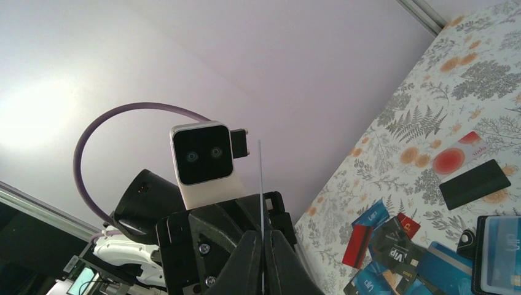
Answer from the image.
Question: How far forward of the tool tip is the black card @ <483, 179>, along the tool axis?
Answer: roughly 26.5 cm

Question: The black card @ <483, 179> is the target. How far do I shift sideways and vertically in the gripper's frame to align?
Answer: right 31.8 cm and down 13.3 cm

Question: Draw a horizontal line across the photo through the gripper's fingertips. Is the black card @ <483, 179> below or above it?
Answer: above

